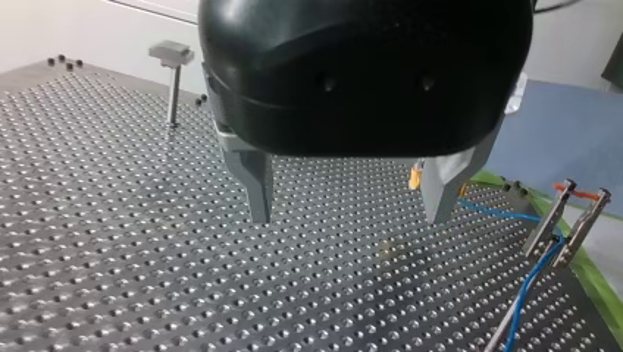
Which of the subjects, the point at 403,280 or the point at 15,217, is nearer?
the point at 15,217

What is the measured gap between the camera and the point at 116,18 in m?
1.161

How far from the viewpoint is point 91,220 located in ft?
1.314

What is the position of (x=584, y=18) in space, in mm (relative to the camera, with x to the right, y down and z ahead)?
(725, -466, 1211)

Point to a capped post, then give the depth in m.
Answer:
[172,81], 0.591 m

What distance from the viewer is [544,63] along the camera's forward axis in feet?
4.118

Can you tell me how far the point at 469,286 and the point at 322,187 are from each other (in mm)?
216

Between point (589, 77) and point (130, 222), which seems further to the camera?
point (589, 77)

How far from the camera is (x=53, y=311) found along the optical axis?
307mm

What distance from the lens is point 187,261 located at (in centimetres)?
38.6

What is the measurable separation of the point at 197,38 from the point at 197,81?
10.8 centimetres

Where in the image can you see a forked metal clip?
(566, 220)

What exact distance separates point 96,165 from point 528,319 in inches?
18.65

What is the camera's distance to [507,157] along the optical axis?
896mm

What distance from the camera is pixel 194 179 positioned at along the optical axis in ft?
1.677

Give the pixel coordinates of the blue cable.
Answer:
(526,283)

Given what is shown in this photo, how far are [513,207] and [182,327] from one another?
54.3 cm

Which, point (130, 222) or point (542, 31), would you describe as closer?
point (130, 222)

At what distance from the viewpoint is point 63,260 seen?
1.161 feet

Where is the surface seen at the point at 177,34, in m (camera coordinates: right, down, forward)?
(-0.362, -0.404, 1.162)
